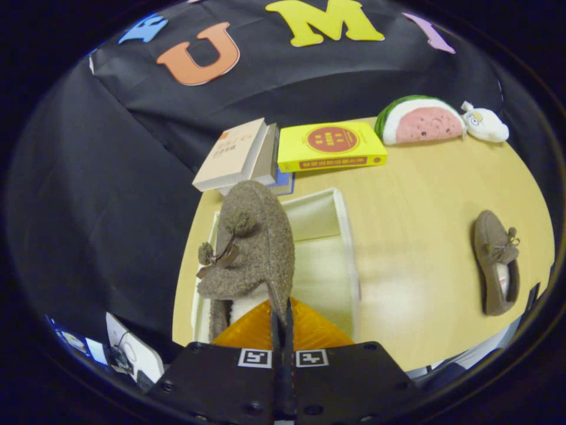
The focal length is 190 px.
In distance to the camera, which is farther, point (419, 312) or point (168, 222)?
point (168, 222)

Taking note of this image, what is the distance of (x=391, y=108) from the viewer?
0.365 meters

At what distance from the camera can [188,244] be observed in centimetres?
49.3

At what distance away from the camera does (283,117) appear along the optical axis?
2.211 feet

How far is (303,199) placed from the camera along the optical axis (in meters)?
0.236

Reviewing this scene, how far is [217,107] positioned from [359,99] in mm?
562

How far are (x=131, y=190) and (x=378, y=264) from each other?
94.0 centimetres

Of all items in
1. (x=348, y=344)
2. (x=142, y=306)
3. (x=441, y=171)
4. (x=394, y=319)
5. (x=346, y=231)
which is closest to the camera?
(x=348, y=344)

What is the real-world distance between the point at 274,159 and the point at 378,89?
0.531 m

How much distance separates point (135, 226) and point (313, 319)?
0.891 metres

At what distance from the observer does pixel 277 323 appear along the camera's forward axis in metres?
0.099

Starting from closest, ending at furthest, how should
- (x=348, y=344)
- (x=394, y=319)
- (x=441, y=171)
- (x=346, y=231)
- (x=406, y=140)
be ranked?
(x=348, y=344) → (x=346, y=231) → (x=394, y=319) → (x=441, y=171) → (x=406, y=140)

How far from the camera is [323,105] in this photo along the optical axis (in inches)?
23.80

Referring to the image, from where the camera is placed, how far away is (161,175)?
77.8 centimetres

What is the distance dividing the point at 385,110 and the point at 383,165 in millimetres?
192

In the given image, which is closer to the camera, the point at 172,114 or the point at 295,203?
the point at 295,203

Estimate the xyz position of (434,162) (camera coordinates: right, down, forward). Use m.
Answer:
(0.389, -0.153, 0.355)

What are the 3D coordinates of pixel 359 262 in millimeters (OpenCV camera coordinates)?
(134, 101, 302)

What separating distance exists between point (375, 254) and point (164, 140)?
1009mm

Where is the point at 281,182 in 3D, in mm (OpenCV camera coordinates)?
(-4, -85, 458)

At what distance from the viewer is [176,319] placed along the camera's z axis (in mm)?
357

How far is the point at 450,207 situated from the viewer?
27.7 cm

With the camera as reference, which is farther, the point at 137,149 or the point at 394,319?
the point at 137,149
